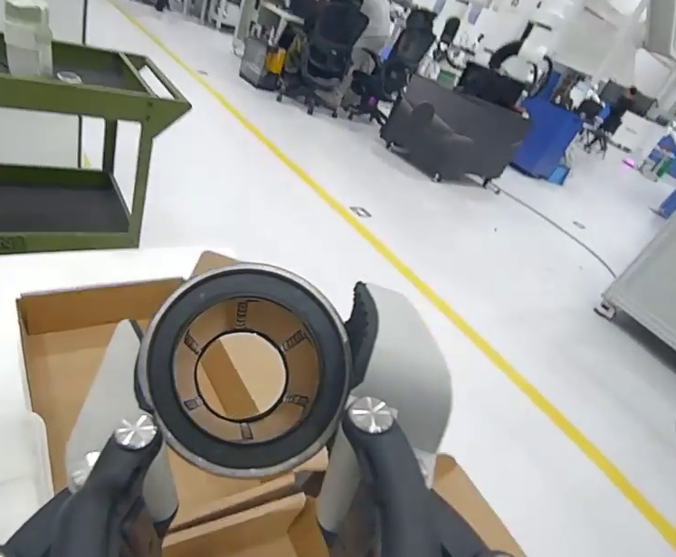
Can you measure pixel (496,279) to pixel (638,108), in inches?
267.6
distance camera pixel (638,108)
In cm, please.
765.7
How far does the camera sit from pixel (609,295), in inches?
112.0
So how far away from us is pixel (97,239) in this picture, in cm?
94.2
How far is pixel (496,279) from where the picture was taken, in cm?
271.2
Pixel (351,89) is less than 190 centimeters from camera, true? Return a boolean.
false
